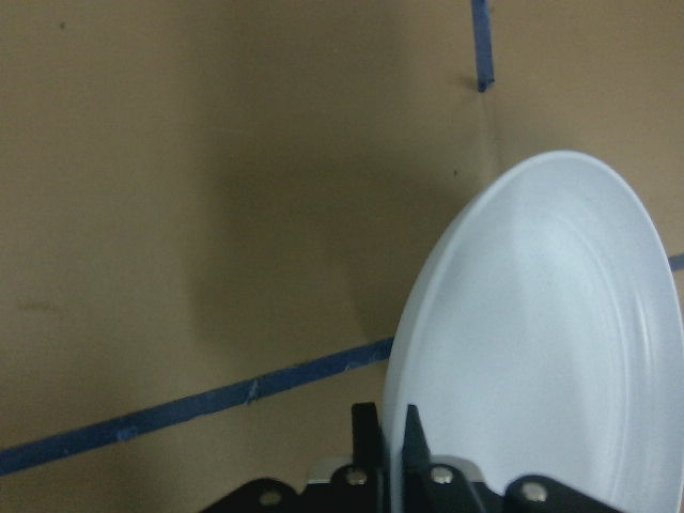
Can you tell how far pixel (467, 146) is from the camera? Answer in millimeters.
246 millimeters

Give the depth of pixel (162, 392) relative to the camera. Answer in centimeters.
20.7 centimeters

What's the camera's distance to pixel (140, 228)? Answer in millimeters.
197 millimeters

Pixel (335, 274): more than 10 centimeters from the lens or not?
yes

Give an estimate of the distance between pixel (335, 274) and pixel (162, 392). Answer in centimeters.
8.9 centimeters

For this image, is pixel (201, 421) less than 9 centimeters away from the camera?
no

